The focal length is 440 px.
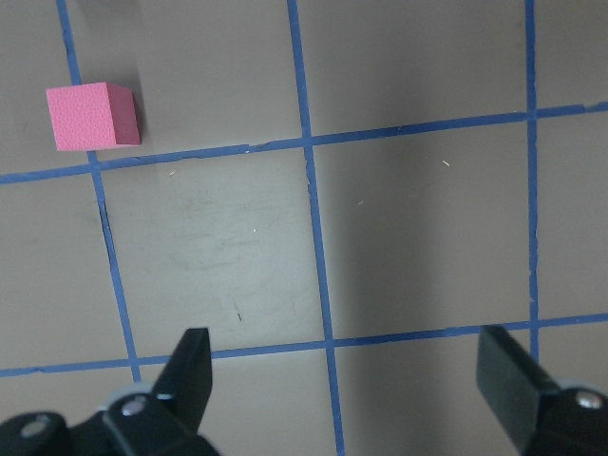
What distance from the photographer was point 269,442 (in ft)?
1.809

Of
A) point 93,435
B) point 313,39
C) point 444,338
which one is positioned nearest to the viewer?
point 93,435

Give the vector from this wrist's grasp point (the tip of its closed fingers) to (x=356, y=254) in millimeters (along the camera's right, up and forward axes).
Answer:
(39, 7, 339)

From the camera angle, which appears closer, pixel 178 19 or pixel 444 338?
pixel 178 19

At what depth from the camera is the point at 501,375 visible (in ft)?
0.413

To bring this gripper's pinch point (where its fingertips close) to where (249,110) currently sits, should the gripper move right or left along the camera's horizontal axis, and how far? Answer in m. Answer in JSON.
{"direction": "left", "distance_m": 0.077}

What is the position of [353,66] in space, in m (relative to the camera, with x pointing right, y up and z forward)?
(0.043, 0.164, 0.457)

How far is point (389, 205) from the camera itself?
485 mm

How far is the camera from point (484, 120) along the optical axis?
1.522 feet

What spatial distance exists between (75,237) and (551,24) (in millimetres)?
555

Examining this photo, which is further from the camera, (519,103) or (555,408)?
(519,103)

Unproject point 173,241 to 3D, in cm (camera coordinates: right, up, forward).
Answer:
(-15.6, -1.8, 50.2)

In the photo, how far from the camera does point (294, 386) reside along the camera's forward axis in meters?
0.535

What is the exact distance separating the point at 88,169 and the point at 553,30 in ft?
1.664

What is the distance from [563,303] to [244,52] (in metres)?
0.446

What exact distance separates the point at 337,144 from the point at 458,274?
0.197 meters

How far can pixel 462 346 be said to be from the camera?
0.517 metres

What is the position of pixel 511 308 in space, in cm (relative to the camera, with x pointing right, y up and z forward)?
(22.7, -9.3, 50.5)

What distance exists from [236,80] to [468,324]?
0.374 metres

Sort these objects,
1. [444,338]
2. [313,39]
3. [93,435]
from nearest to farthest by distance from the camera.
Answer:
[93,435], [313,39], [444,338]

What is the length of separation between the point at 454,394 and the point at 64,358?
1.546ft

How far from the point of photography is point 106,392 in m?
0.543

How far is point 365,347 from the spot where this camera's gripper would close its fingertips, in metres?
0.380

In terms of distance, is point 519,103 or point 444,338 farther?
point 444,338

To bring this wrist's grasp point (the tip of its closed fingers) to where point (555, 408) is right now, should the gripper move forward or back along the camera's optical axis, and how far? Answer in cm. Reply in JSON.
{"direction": "back", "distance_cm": 6.0}

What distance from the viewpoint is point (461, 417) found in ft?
1.760

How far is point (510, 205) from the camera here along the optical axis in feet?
1.580
